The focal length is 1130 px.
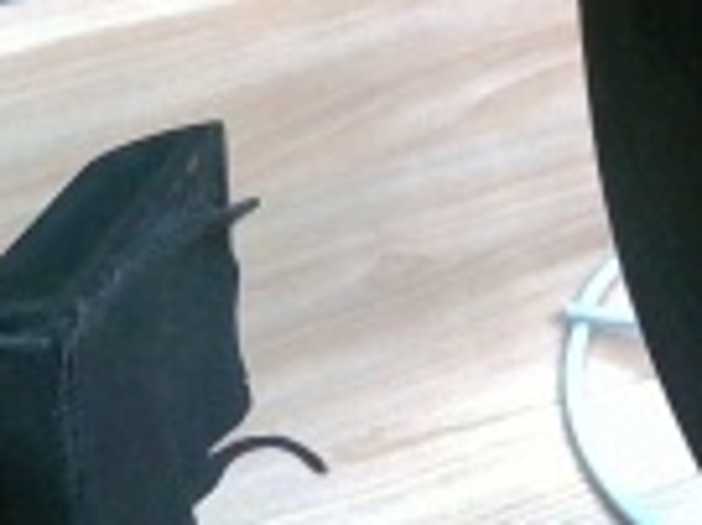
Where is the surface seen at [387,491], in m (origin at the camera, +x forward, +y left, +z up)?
(0.308, -0.011, -0.061)

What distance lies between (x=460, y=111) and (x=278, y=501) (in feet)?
0.53

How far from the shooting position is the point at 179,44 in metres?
0.44

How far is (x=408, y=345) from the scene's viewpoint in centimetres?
33.8

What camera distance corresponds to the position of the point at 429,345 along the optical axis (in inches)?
13.28

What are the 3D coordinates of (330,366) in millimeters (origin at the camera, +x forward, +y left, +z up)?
(336, 5, -30)

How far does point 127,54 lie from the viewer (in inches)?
17.07

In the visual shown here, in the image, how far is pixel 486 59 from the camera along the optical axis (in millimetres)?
419

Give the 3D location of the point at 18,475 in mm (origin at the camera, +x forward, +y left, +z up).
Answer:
(80, 22, -14)

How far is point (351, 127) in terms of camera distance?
0.40m

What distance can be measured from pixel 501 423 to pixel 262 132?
0.14 m

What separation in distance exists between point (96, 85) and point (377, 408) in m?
0.18

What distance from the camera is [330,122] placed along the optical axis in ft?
1.32

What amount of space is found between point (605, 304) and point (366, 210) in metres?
0.09

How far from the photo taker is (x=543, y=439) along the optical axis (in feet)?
1.03

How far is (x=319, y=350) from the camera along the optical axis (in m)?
0.34
